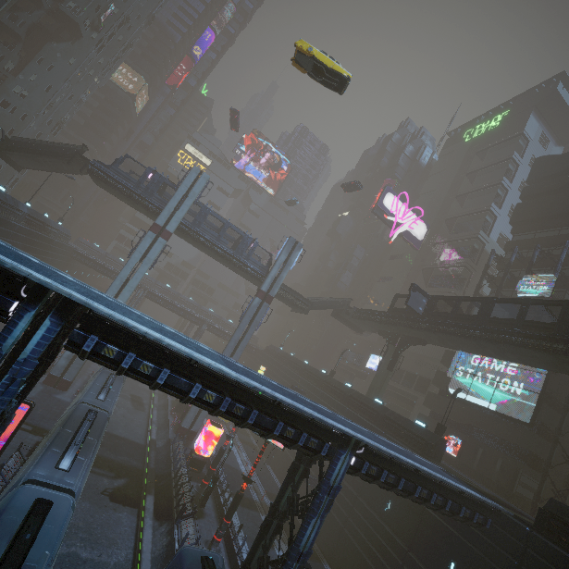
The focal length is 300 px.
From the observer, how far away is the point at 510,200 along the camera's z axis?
181 ft

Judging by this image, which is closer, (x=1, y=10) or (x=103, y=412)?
(x=103, y=412)

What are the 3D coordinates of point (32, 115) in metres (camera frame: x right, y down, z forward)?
(-39.15, -26.28, 46.45)

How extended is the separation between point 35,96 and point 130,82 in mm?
36851

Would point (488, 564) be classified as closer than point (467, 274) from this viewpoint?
Yes

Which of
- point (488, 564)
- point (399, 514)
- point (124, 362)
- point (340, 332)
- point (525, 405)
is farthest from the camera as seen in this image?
point (340, 332)

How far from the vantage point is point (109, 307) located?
1104cm

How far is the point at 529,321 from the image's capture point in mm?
23373

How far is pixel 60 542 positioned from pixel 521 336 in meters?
33.4

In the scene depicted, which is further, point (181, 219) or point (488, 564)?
point (181, 219)

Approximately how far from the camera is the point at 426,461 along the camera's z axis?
20367 mm

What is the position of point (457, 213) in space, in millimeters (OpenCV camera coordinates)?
(34476, -14117, 59125)

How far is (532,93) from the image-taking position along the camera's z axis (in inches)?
2373

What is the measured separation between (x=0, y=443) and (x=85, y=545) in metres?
8.64

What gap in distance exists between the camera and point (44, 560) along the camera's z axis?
10.4 metres

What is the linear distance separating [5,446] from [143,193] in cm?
2539

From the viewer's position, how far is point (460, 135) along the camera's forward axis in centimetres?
7364

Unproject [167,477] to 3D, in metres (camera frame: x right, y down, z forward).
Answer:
(-10.12, 16.81, 25.50)

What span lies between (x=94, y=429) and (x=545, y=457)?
3860 centimetres

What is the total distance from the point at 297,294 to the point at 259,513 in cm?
2400

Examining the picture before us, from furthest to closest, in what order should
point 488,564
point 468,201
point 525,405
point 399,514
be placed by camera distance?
point 468,201 → point 525,405 → point 399,514 → point 488,564

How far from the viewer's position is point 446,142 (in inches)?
3035

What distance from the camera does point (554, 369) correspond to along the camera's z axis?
2387 centimetres
